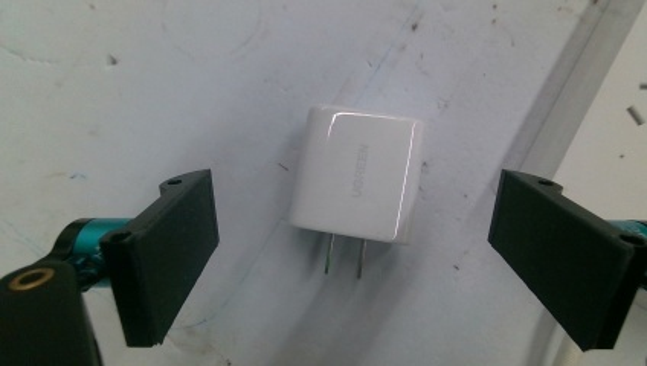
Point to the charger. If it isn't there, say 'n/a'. (356, 174)
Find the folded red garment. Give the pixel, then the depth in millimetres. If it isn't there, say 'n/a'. n/a
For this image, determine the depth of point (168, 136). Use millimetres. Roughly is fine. 153
